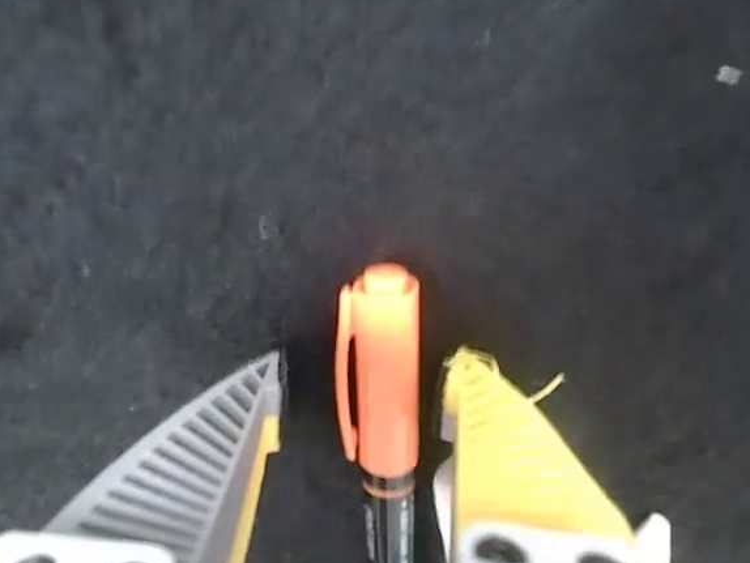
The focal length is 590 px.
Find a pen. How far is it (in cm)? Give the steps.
Position in the image: (379, 306)
Endpoints: (339, 417), (418, 417)
Span in the image = 418 - 339 = 79 px
Actual span ≈ 1.7 cm
Depth = focal length × actual span / span in the image = 590 × 1.7 / 79 = 12.7 cm
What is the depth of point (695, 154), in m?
0.12
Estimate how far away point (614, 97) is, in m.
0.11
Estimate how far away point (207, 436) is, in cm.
9.9
